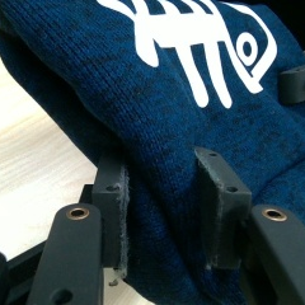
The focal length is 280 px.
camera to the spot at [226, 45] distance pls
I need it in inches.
Looks like 6.0 in.

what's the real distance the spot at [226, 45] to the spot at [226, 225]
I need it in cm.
It comes to 11.0 cm.

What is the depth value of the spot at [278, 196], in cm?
That's 14.3 cm.

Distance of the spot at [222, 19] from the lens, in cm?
15.4 cm from the camera.

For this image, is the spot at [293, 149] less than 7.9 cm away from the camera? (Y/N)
N.

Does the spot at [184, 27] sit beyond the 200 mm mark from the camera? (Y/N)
N.

